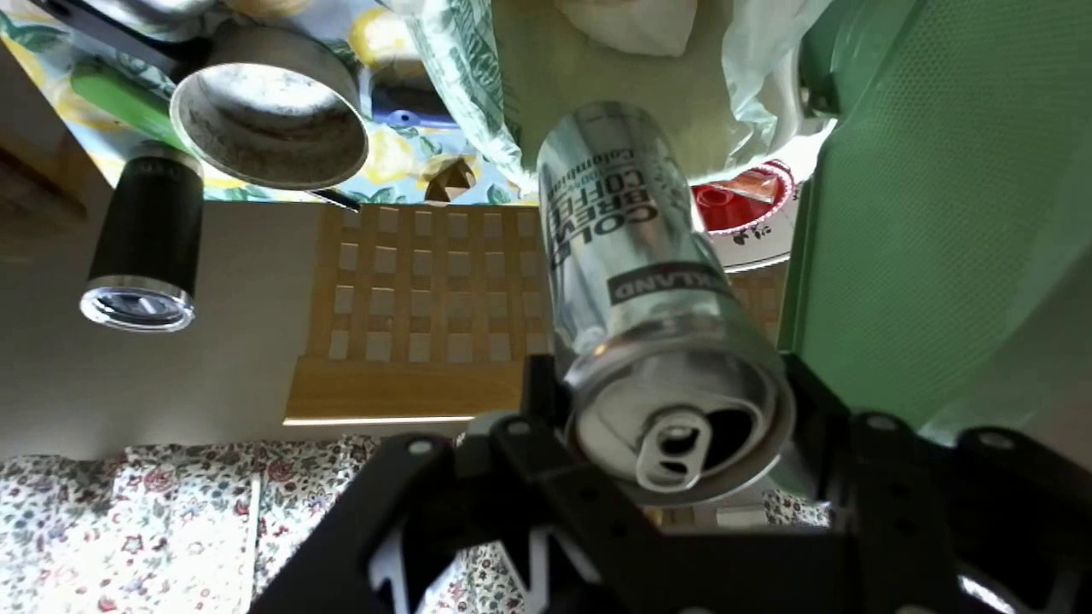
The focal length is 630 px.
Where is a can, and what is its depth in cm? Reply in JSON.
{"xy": [669, 363], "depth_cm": 12.4}
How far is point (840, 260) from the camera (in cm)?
32.1
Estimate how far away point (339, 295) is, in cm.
92.0
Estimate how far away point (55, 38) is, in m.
0.52
